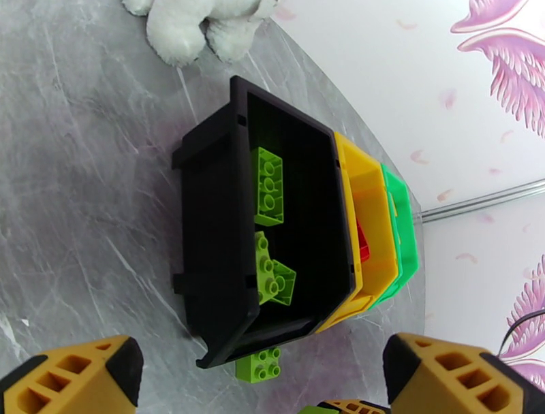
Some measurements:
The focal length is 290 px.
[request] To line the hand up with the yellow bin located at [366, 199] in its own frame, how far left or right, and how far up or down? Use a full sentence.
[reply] To line the gripper up with the yellow bin located at [366, 199] in its own frame, it should move 125 mm right and 55 mm down.
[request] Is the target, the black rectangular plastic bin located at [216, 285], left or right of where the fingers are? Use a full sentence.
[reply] The lateral correction needed for the black rectangular plastic bin located at [216, 285] is to the left.
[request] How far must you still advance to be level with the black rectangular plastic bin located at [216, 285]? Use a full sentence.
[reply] The gripper's remaining advance to be level with the black rectangular plastic bin located at [216, 285] is 59 mm.
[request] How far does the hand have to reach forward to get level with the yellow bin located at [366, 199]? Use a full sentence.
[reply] Counting only the direction the gripper points, the yellow bin located at [366, 199] is ahead of the jaw tips by 248 mm.
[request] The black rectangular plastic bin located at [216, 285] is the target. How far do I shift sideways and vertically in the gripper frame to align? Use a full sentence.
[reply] To center the black rectangular plastic bin located at [216, 285] on the tool axis, the gripper moves 28 mm left and 20 mm down.
